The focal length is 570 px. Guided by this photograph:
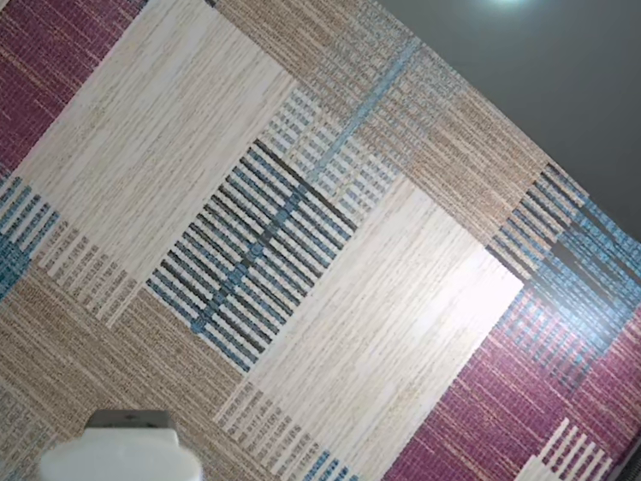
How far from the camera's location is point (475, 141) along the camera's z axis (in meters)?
0.81

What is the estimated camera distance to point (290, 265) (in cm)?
72.3

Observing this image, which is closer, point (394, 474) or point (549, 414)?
point (394, 474)

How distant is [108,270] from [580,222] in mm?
582

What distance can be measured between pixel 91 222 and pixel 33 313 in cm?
12.2

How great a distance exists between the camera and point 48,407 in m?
0.62

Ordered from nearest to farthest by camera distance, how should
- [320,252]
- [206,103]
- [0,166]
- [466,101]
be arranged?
[0,166]
[206,103]
[320,252]
[466,101]

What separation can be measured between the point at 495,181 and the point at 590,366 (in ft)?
0.80

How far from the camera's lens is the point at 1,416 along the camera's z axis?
0.60 m

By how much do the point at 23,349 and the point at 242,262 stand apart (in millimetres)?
280

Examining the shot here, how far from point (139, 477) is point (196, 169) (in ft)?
2.09

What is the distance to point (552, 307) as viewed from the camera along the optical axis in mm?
843

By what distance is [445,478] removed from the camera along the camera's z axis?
79.2 cm

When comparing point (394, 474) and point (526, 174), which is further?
point (526, 174)

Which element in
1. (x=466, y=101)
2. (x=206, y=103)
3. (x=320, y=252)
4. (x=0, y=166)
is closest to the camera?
(x=0, y=166)

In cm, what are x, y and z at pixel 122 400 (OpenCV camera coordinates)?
(-23.0, 17.9, 64.9)

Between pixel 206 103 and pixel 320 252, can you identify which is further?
pixel 320 252

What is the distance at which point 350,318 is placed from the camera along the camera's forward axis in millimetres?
749

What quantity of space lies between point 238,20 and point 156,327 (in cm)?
36.2

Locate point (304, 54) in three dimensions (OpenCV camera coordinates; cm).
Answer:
(-2.6, -21.3, 73.4)

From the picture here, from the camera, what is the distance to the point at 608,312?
34.25 inches

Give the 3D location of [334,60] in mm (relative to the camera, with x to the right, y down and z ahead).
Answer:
(8, -206, 746)

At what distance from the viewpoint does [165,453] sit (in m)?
0.08
